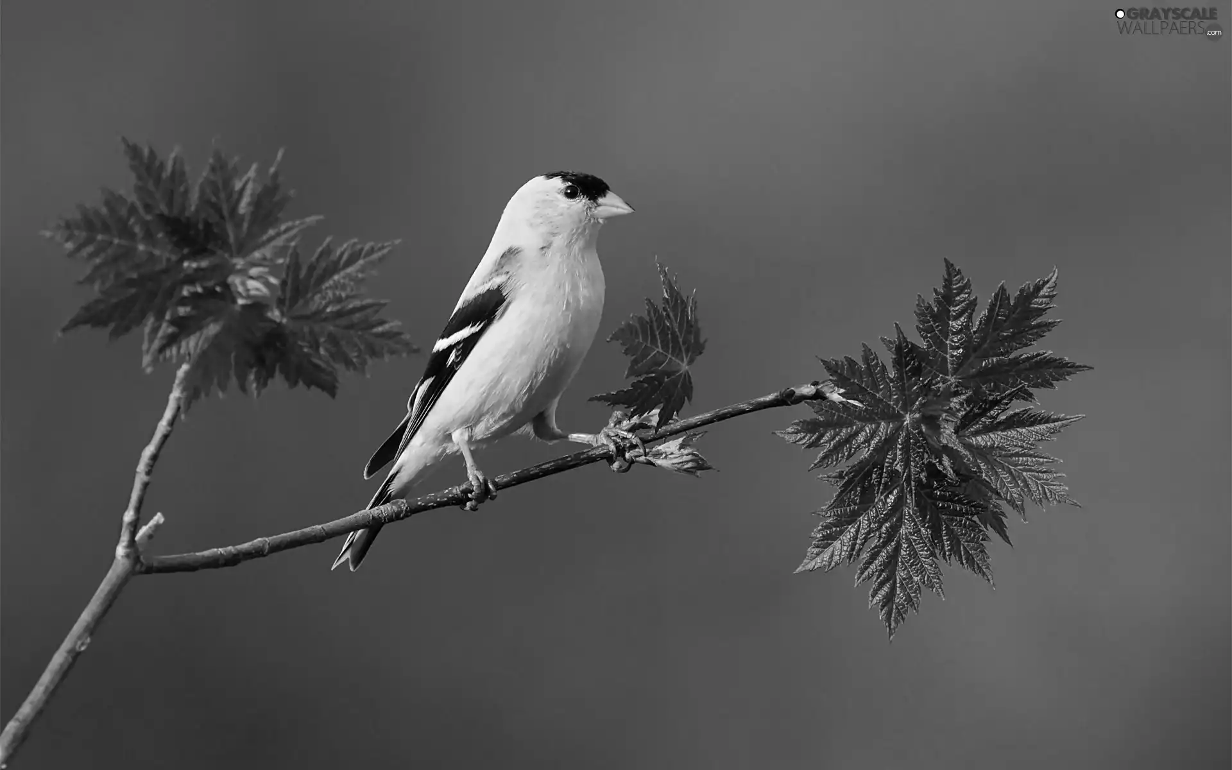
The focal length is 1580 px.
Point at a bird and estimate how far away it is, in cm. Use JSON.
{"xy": [504, 341], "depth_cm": 46.2}
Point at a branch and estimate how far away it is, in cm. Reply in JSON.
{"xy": [463, 489], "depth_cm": 39.4}
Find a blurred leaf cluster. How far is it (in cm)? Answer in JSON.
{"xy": [226, 280], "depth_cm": 36.1}
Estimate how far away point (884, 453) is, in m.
0.371
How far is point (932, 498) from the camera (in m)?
0.371
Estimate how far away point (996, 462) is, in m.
0.367
